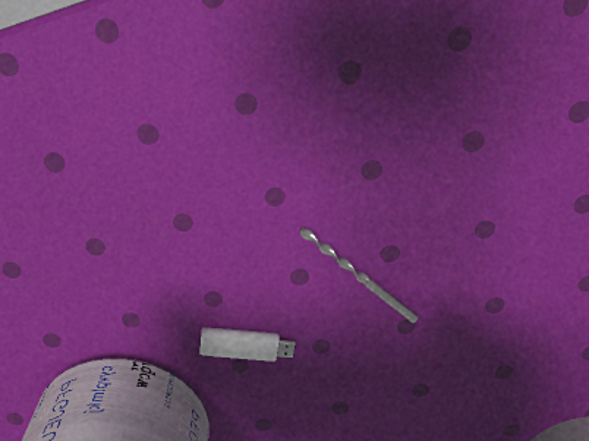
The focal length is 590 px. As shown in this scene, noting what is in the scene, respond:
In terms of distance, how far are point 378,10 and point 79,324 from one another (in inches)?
6.27

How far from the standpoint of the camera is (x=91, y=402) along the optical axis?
0.210 meters

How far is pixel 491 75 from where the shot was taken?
199 millimetres

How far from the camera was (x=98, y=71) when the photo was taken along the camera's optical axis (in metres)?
0.188

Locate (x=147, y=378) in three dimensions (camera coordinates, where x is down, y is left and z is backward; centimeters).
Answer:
(6.2, 5.8, -22.7)

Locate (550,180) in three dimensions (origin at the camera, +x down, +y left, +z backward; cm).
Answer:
(-1.3, -8.8, -21.6)

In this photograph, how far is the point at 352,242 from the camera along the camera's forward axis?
0.222 meters

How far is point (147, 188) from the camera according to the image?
0.207m

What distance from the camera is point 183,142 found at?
0.658 ft

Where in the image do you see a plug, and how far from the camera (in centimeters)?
[245, 345], 23.3 centimeters

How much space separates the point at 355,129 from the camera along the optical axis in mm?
203

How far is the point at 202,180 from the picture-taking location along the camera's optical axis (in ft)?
0.679
